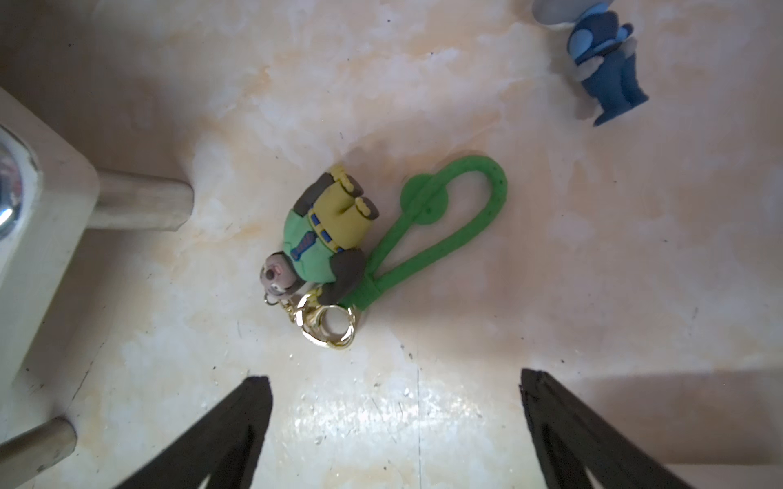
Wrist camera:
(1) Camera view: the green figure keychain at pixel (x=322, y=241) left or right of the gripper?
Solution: Left
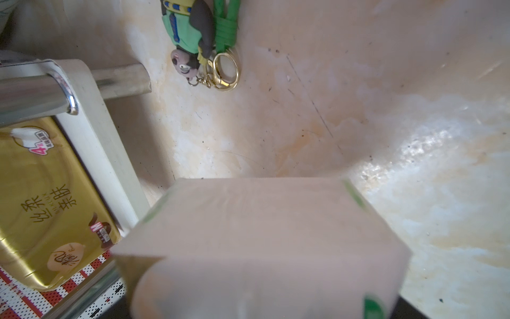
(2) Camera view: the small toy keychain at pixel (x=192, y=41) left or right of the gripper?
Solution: Left
